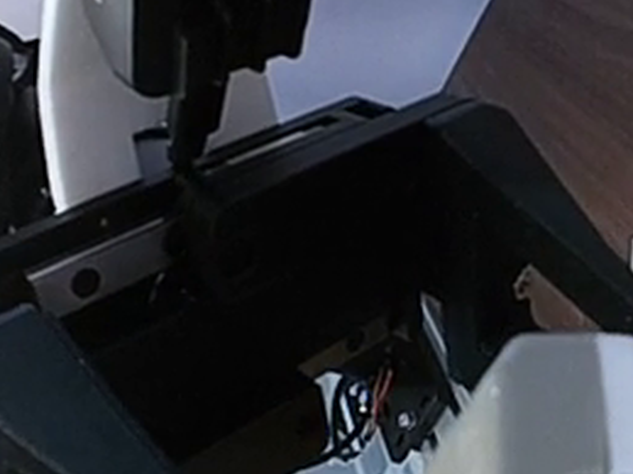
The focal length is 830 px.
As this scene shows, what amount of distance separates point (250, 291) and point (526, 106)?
42.4 centimetres

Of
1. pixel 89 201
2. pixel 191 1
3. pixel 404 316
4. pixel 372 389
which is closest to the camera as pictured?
pixel 191 1

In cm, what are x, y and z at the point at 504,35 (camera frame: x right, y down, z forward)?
(14.1, -15.3, 60.5)

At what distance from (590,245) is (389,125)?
0.158 feet

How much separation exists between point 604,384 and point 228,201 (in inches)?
3.89

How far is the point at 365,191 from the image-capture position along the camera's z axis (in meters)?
0.166

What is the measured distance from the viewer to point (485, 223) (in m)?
0.162

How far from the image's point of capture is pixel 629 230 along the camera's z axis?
0.402 m

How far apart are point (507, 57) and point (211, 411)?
0.480m

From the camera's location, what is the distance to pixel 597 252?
14.3 centimetres

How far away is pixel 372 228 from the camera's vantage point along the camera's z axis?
0.562ft

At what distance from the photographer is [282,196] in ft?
0.506

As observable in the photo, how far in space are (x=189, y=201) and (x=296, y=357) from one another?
0.141ft

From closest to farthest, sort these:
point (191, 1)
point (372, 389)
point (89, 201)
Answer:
point (191, 1)
point (89, 201)
point (372, 389)

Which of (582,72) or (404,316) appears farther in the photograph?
(582,72)

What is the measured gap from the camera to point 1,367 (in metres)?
0.118

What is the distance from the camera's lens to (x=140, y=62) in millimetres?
124

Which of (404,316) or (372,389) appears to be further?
(372,389)

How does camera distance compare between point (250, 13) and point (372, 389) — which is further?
point (372, 389)

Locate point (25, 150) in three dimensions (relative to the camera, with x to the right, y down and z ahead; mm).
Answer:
(-74, -20, 201)

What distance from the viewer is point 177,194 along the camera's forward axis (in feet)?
0.529

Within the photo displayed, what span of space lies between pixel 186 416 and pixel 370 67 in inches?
23.04

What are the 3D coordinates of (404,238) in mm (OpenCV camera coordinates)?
(19, 0, 179)
